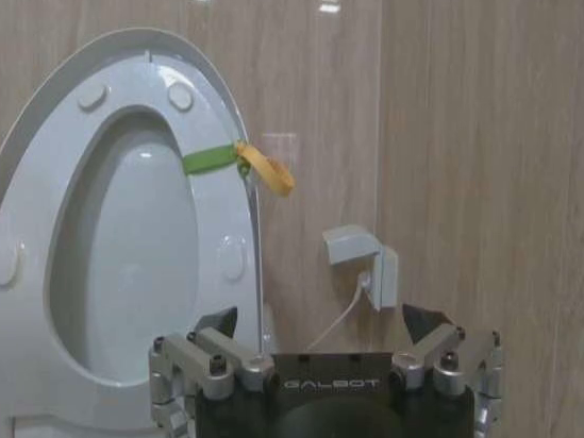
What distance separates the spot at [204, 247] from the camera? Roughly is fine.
roughly 48cm

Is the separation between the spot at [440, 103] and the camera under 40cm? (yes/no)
no

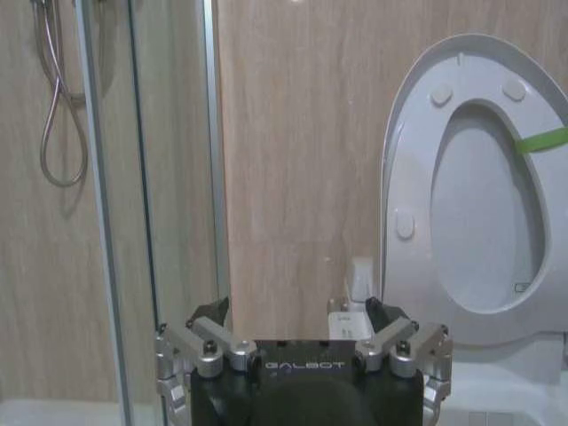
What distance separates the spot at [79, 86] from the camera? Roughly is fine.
roughly 89cm

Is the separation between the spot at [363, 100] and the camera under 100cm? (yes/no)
yes

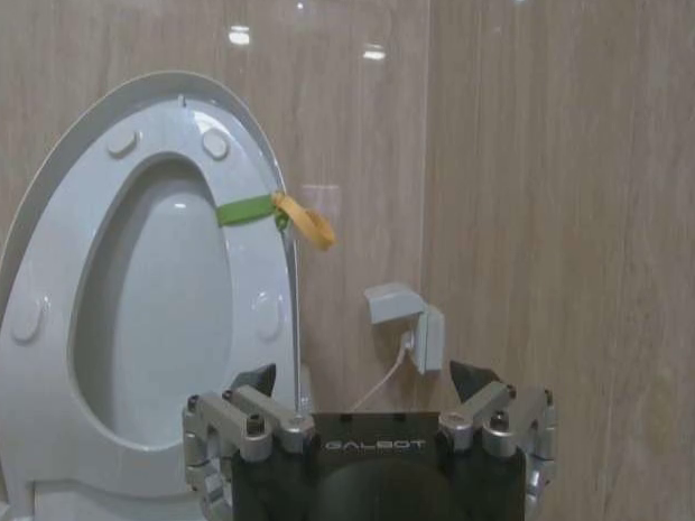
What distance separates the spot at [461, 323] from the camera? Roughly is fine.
roughly 66cm

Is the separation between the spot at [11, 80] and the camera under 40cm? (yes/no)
no

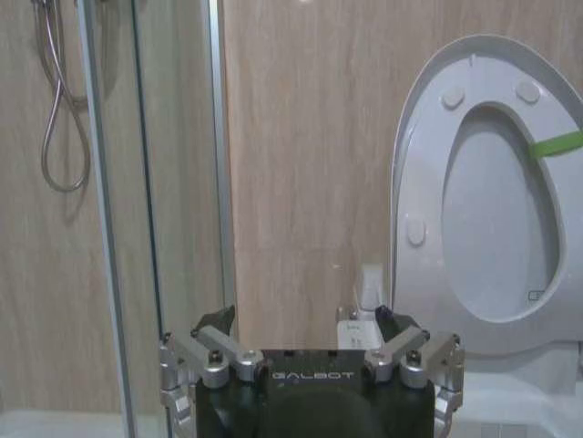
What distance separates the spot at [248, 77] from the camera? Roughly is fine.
roughly 86cm

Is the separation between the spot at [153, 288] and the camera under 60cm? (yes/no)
yes

